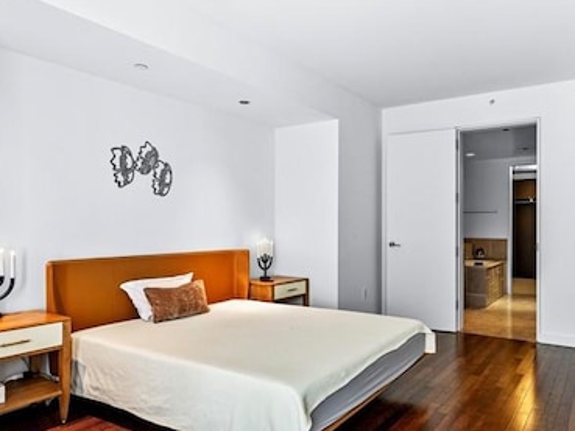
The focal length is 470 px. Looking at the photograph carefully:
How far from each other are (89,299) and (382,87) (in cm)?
341

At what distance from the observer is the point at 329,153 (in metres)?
4.92

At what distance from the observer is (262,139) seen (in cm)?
518

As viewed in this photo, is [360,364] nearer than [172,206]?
Yes

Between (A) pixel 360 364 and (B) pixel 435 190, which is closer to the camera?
(A) pixel 360 364

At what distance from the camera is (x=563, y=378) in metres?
3.52

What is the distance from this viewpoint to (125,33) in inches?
109

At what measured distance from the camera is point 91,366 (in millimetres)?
2951

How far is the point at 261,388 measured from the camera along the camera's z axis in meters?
2.15

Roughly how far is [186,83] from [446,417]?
3019mm

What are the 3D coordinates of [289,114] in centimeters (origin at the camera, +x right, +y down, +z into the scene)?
(3, -100, 463)

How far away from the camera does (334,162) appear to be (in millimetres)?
4891

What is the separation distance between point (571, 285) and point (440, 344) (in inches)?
55.6

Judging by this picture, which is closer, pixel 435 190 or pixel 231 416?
pixel 231 416

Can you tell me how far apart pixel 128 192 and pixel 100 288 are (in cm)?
79

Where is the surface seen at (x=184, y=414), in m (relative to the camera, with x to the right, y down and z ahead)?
(-0.53, 1.04, 2.43)

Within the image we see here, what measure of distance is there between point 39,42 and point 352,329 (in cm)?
266

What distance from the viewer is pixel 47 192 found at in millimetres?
3307

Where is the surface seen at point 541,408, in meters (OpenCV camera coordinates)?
(1.68, 1.28, 2.97)

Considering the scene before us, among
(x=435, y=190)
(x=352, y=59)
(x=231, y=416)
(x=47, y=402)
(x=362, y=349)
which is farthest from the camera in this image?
(x=435, y=190)

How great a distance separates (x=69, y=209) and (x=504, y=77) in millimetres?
3980

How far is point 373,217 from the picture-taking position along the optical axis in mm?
5567

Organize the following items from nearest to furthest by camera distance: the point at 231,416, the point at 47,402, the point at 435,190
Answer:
the point at 231,416 < the point at 47,402 < the point at 435,190
